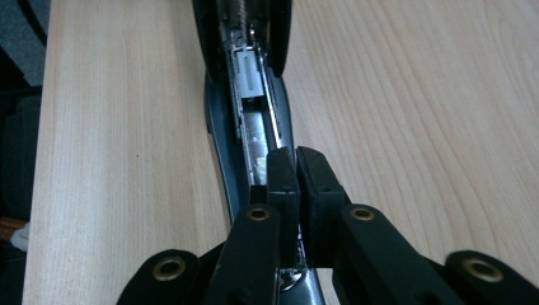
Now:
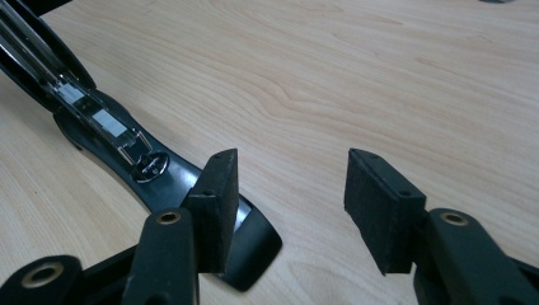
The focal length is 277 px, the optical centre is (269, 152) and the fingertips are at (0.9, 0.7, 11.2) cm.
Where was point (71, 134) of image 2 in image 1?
[214, 109]
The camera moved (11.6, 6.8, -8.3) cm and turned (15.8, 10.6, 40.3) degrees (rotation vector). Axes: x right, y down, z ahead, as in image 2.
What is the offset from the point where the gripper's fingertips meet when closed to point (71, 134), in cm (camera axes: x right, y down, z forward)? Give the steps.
Match in image 1: (214, 109)
Lens distortion: small
Corrected for the turn = (214, 109) rotated by (-15.8, -10.6, -40.3) degrees = (172, 247)
Disparity in y = 247 - 134 = 113 px
Pixels from centre = 247 - 152 = 95 px
Depth = (focal length * move down - pixels from centre * move ahead) / disparity = (277 * 6.8 - 95 * (-8.3)) / 113 = (1883.6 - (-788.5)) / 113 = 2672.1 / 113 = 23.6 cm
Right of the camera = (x - centre x) * depth / focal length = (71 - 269) * 23.6 / 277 = -16.9 cm
Down from the camera = (y - centre y) * depth / focal length = (134 - 152) * 23.6 / 277 = -1.5 cm
From the fingertips = (right, down, depth) - fingertips = (-16.9, -1.5, 23.6) - (0.9, 0.7, 11.2) = (-17.8, -2.2, 12.4) cm
Between the fingers? no
